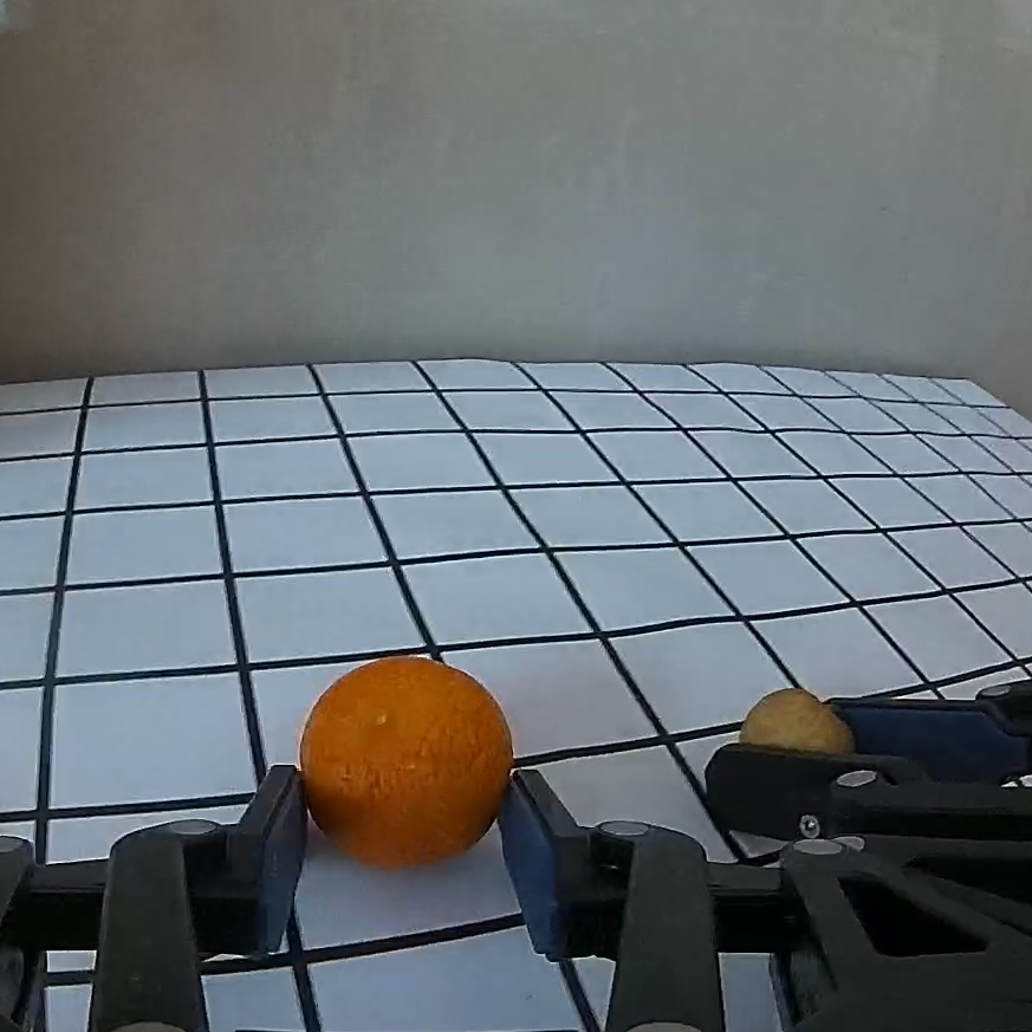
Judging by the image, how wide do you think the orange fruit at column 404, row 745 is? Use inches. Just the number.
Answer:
1.4
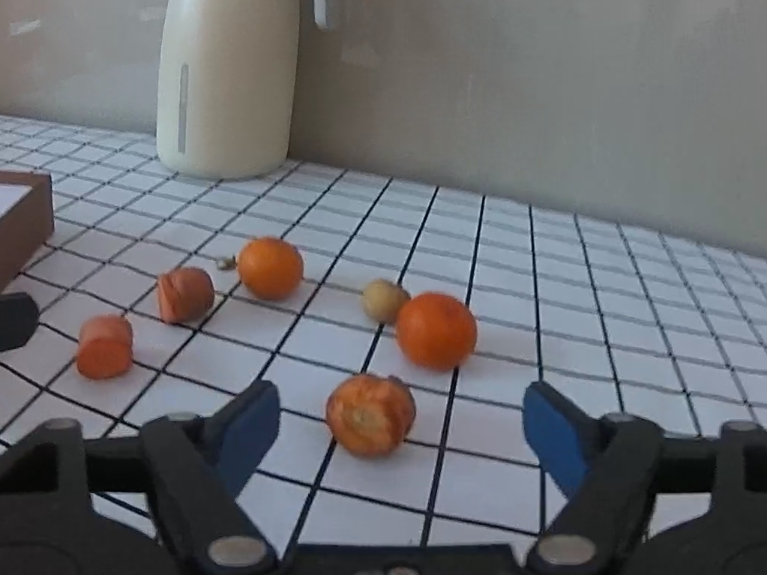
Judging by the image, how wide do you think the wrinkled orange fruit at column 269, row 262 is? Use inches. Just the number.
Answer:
1.6
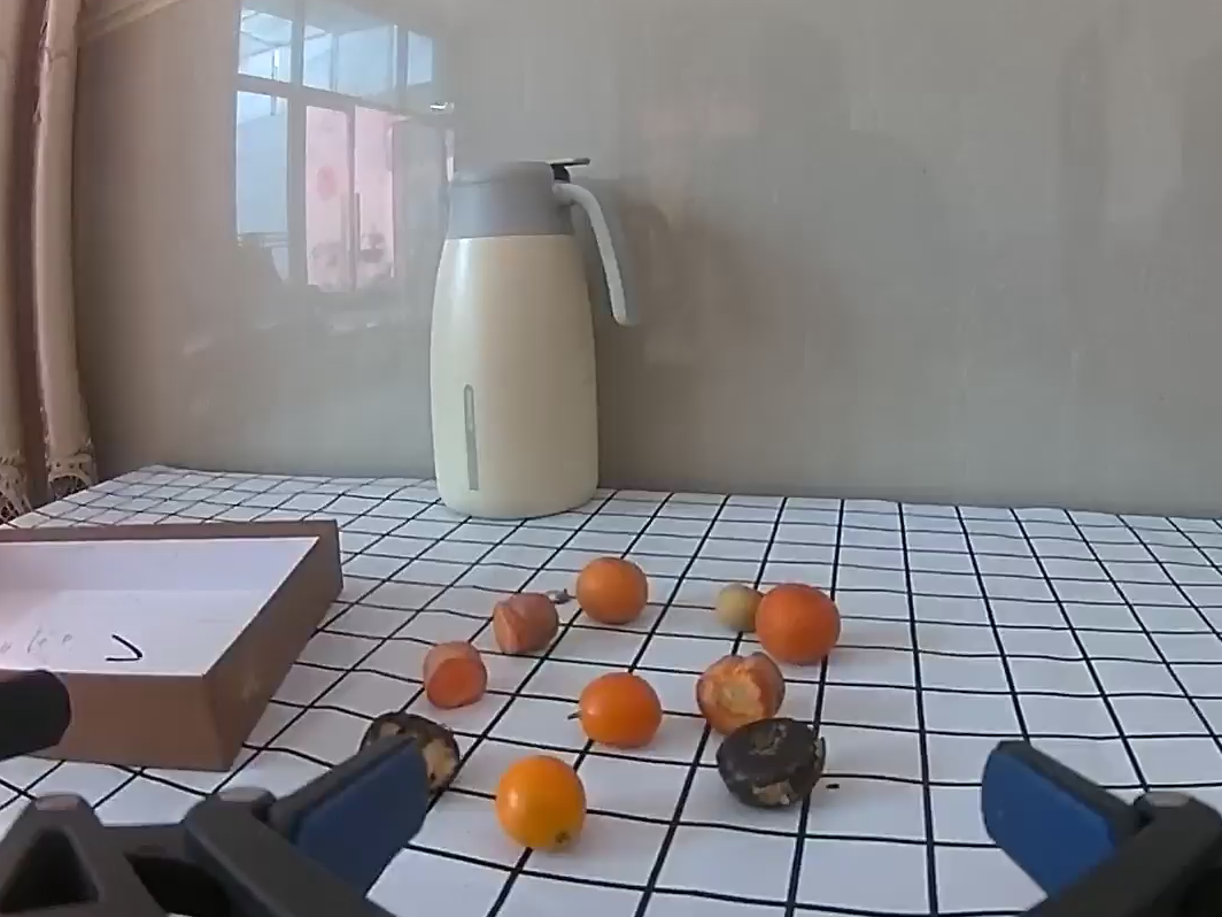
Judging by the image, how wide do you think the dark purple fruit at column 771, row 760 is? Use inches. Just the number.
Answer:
1.6
